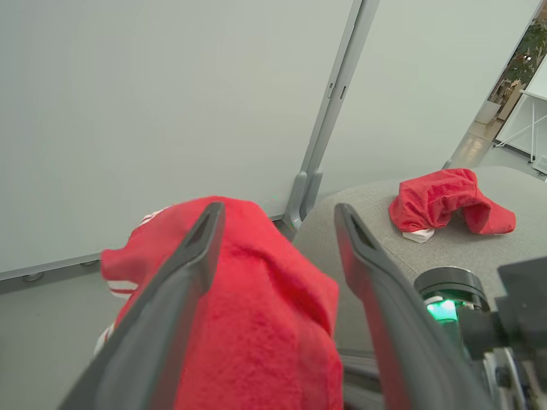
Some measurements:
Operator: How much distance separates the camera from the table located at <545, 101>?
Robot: Around 2951 mm.
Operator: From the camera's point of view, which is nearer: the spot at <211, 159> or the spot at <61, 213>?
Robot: I'd say the spot at <61, 213>.
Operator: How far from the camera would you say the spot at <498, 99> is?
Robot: The camera is 3819 mm from the spot at <498, 99>.
